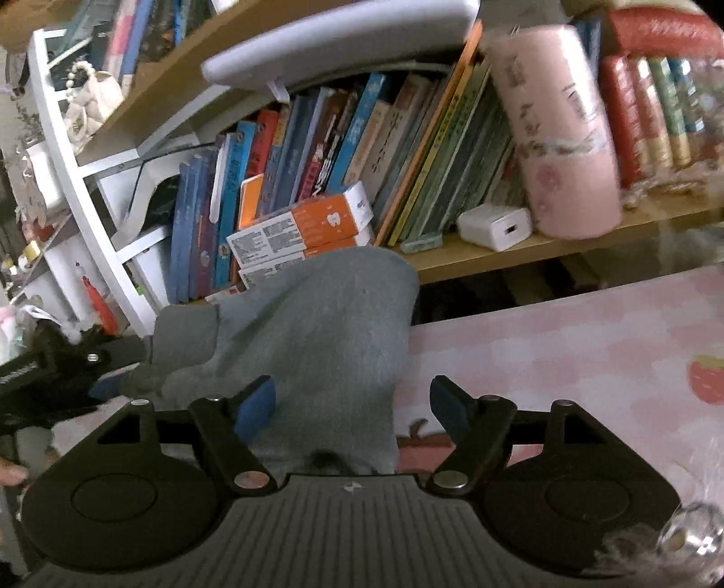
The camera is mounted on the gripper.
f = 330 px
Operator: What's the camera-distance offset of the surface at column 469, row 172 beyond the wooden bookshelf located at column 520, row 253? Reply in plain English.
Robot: Subtracting the depth of the wooden bookshelf located at column 520, row 253 from that of the surface at column 469, row 172 gives 4.0 cm.
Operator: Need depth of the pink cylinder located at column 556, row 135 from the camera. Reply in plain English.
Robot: The z-distance from the camera to the pink cylinder located at column 556, row 135 is 18.4 cm.
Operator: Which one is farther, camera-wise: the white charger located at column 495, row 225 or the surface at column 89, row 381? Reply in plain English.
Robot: Of the two, the white charger located at column 495, row 225 and the surface at column 89, row 381, the farther is the white charger located at column 495, row 225.
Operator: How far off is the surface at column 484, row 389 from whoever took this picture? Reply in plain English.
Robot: By my estimate, the surface at column 484, row 389 is 18.9 cm from the camera.
